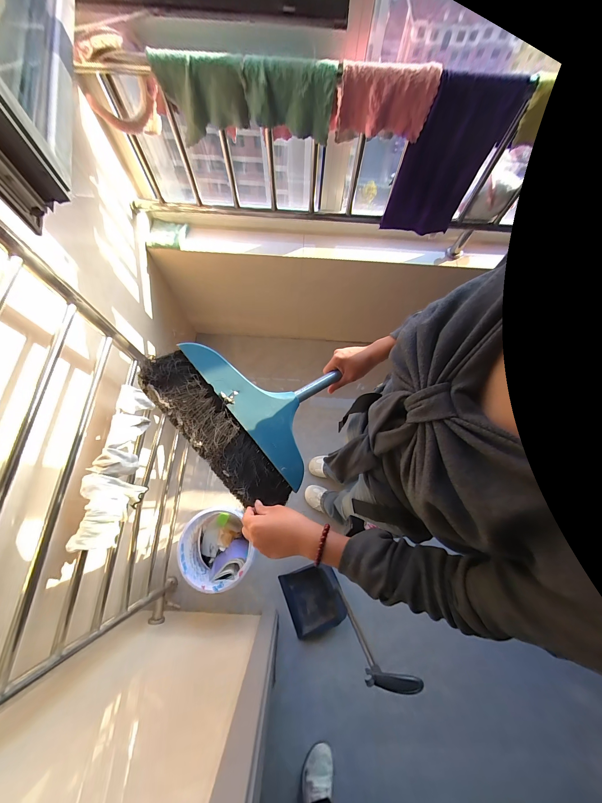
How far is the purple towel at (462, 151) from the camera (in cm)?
78.2
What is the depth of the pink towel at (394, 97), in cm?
65.8
